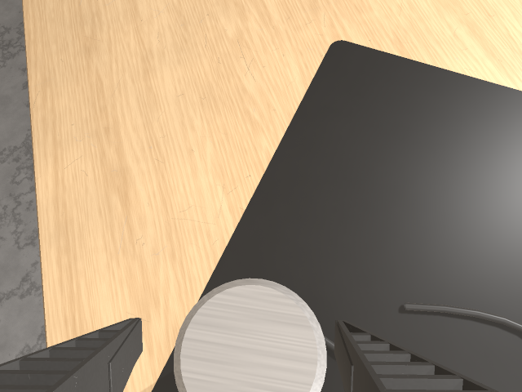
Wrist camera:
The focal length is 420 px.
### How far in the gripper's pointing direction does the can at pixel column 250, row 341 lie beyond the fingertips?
Around 3.5 cm forward.

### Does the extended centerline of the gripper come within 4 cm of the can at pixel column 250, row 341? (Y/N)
Y.

